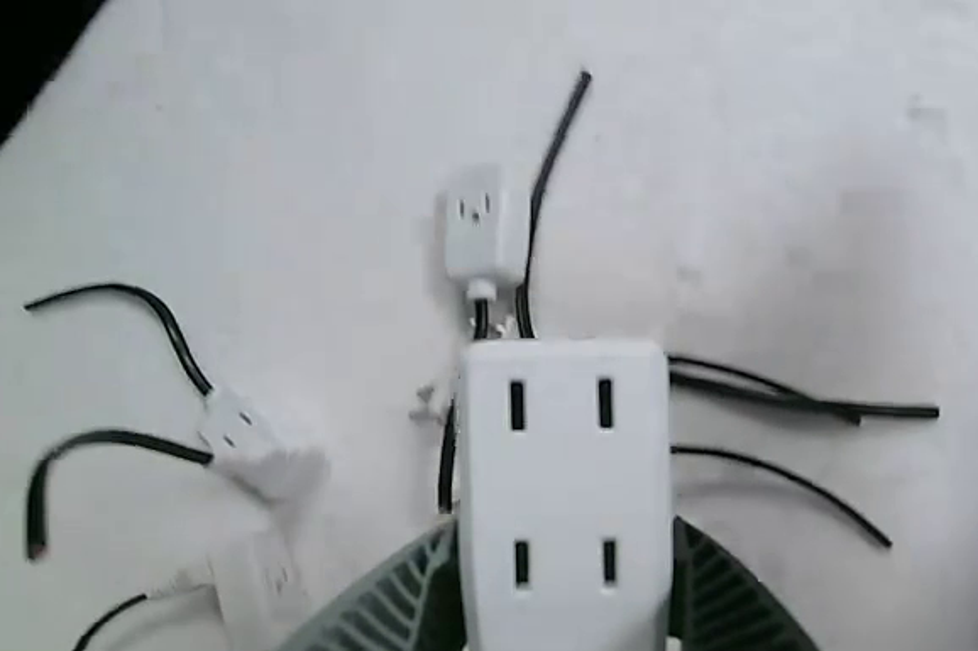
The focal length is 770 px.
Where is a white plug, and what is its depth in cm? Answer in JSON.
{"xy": [486, 215], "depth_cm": 27.8}
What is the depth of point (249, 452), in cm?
31.1
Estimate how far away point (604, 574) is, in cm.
11.1
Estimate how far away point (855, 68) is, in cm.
27.8
